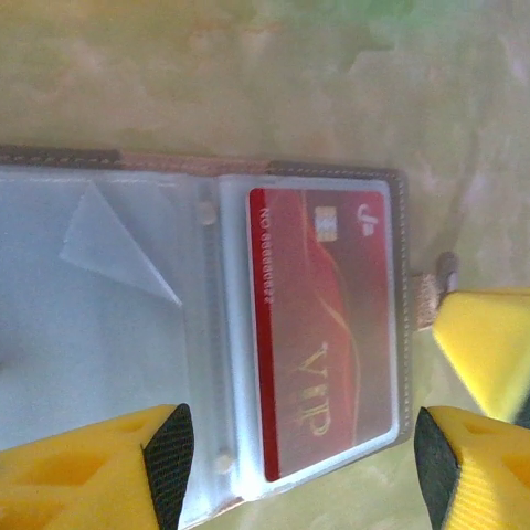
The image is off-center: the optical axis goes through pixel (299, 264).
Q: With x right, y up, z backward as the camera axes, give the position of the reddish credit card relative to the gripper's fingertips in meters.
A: 0.005, 0.037, -0.040
